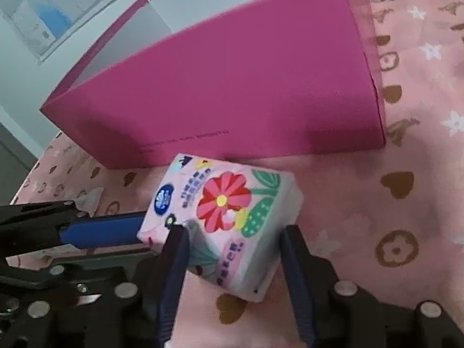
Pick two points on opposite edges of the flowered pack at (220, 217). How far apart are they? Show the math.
Actual span ≈ 5.1 cm
Edge pixels: (197, 275), (242, 164)
Span in pixels = √((242 − 197)² + (275 − 164)²) = 120 px
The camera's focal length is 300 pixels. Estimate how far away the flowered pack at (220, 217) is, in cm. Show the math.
Distance = focal length × actual span ÷ span in pixels = 300 × 5.1 ÷ 120 = 12.8 cm
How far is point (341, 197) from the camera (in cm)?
15.4
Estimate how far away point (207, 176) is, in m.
0.137
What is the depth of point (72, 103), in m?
0.218
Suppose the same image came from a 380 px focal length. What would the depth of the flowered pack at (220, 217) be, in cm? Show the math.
Distance = focal length × actual span ÷ span in pixels = 380 × 5.1 ÷ 120 = 16.1 cm
